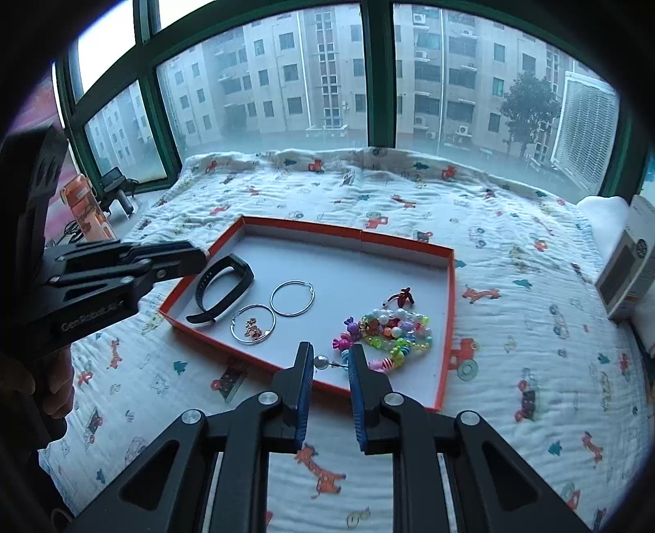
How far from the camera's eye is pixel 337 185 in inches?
17.33

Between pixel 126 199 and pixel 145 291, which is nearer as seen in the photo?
pixel 145 291

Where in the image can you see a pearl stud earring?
[322,362]

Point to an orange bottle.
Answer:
[83,209]

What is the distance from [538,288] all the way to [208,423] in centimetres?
36.9

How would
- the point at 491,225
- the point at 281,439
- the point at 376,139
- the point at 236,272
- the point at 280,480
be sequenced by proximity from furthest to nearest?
the point at 376,139 > the point at 491,225 > the point at 236,272 > the point at 280,480 > the point at 281,439

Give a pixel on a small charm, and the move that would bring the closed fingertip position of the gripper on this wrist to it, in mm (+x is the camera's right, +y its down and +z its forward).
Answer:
[252, 326], offset (-81, 8, 123)

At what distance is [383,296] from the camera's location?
0.267 m

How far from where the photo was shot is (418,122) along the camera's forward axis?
0.405 meters

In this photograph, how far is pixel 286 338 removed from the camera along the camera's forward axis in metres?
0.242

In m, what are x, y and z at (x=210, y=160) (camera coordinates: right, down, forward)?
(-0.301, -0.314, 0.534)

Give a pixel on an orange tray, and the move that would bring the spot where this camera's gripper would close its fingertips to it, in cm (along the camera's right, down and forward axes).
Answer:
(450, 287), offset (12.8, -3.2, 11.7)

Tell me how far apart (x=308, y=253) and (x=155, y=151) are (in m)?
0.709

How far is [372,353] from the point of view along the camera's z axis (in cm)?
22.2

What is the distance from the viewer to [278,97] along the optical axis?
0.438m

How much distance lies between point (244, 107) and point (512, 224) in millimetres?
614

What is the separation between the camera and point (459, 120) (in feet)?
1.226

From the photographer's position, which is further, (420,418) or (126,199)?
(126,199)

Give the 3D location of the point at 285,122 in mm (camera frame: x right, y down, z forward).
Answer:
(-98, -365, 482)

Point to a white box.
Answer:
(626, 271)

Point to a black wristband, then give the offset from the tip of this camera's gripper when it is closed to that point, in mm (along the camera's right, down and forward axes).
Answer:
(222,287), offset (-134, -32, 167)

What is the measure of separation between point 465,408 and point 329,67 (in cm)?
58.4

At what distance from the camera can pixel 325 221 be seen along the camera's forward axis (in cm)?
36.9
